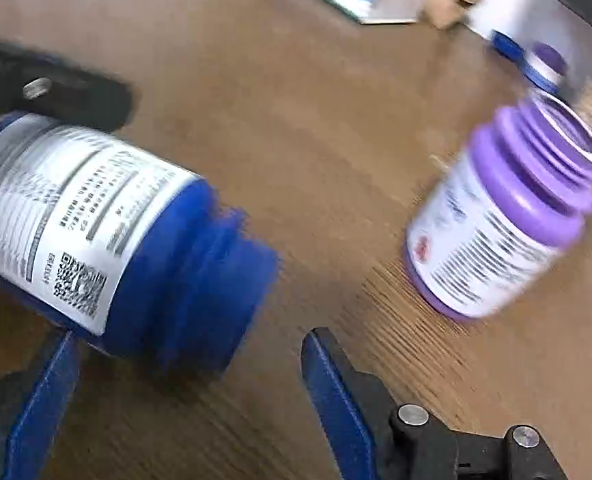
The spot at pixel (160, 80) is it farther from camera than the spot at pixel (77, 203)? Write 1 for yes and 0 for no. 1
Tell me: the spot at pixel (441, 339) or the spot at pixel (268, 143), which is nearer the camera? The spot at pixel (441, 339)
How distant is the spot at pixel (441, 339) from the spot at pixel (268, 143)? 13.6cm
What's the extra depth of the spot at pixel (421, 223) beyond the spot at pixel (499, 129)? 4.3cm
